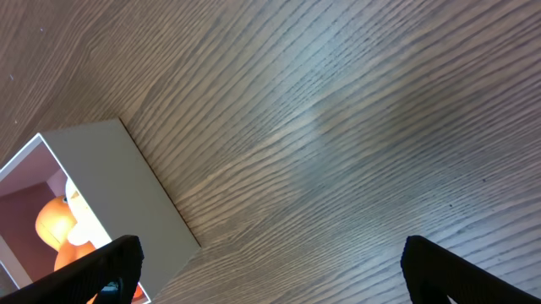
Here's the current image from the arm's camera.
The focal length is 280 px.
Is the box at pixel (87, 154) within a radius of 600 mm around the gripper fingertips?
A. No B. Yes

B.

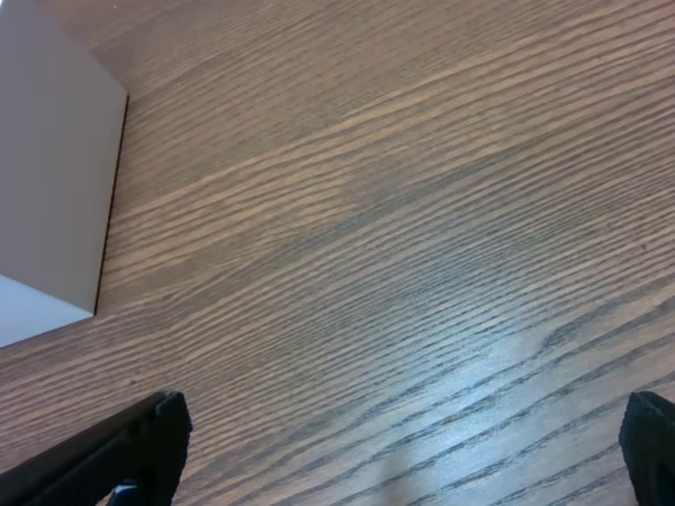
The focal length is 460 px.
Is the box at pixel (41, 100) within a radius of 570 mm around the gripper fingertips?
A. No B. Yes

B.

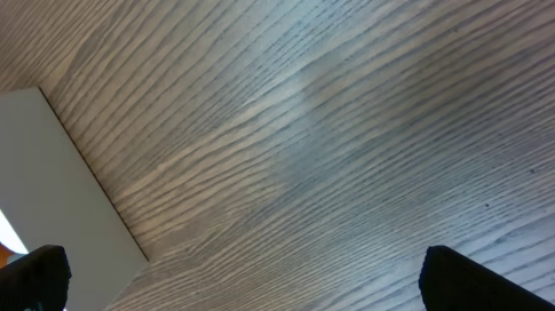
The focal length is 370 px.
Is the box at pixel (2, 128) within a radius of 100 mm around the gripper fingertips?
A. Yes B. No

B.

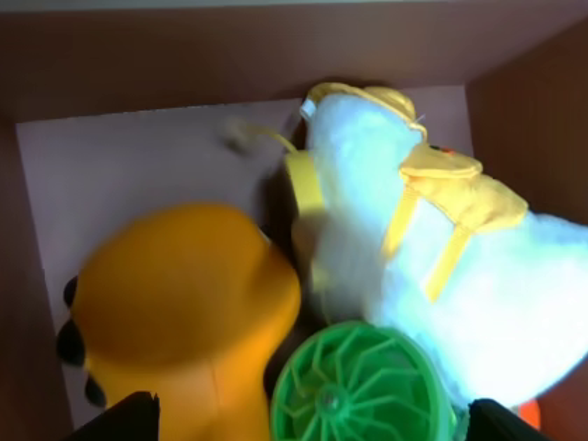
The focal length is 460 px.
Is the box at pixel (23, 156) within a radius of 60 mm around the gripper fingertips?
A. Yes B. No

B.

